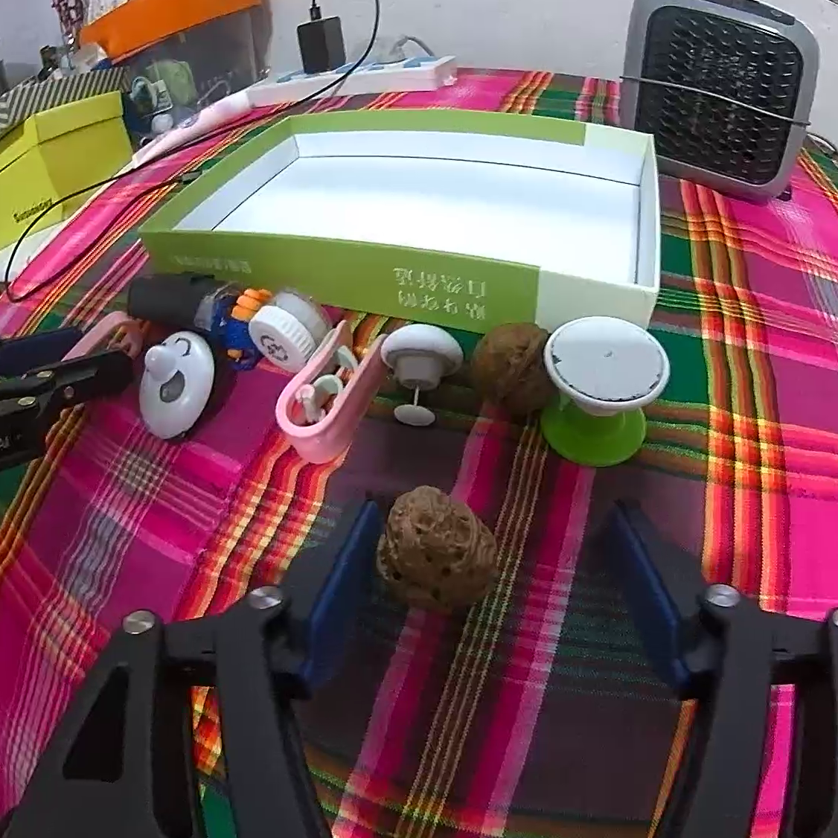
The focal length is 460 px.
Q1. How wide should I open the fingers to get around the rough brown nut? Round it. Reply in plain English.
A1. Just about 3 centimetres.

Q2. Which is farther from the spot the photo was taken from, the plaid tablecloth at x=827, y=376 or the rough brown nut? Reply in plain English.
A2. It would be the plaid tablecloth.

